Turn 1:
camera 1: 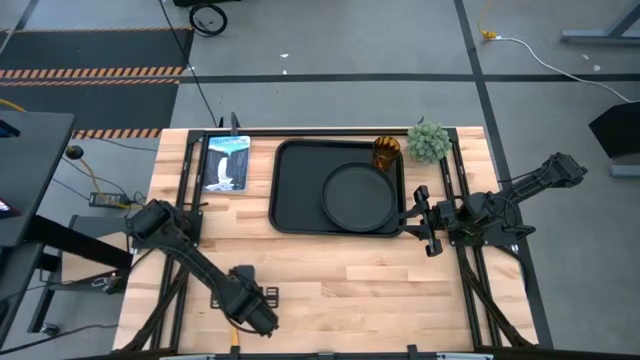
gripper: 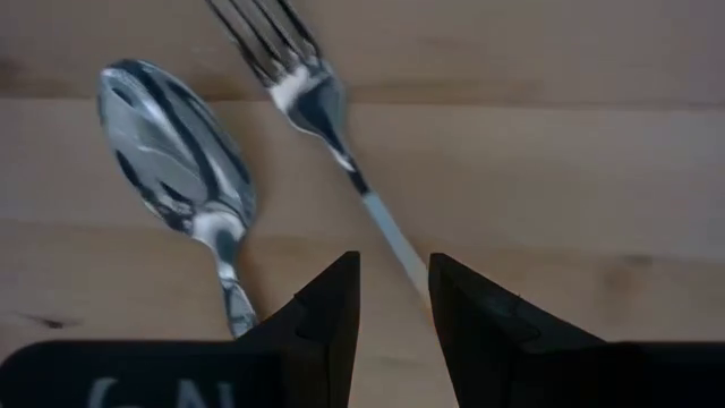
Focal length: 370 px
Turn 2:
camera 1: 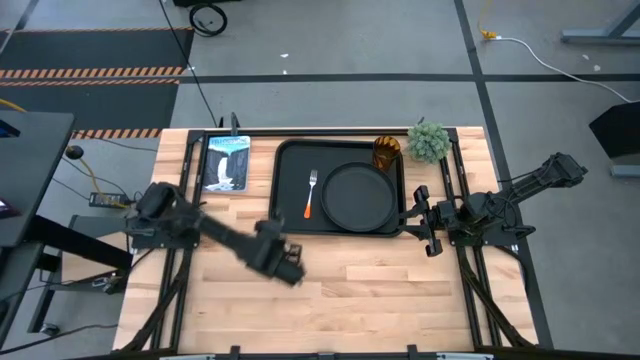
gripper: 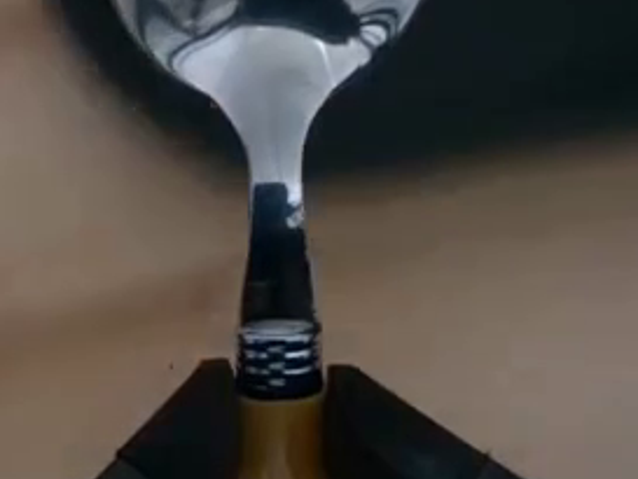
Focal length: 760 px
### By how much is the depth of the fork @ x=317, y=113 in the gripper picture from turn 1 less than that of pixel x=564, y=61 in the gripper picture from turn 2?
2.9 inches

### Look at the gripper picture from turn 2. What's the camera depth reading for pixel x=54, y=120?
roughly 6.9 inches

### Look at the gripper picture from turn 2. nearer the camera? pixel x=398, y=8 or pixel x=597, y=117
pixel x=398, y=8

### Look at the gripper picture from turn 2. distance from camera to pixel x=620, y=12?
roughly 7.6 inches

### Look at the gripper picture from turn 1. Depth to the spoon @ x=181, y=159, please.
roughly 4.7 inches

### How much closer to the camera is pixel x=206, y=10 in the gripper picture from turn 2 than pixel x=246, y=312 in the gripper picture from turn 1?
1.0 inches

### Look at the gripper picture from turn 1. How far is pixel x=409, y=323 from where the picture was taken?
roughly 5.4 inches

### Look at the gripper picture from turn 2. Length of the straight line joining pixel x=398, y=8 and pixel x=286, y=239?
roughly 1.7 inches

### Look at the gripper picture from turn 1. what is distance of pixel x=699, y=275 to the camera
roughly 4.7 inches

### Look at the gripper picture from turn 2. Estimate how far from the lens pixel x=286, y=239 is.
roughly 4.0 inches

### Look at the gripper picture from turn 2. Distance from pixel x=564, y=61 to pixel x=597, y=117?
roughly 0.6 inches

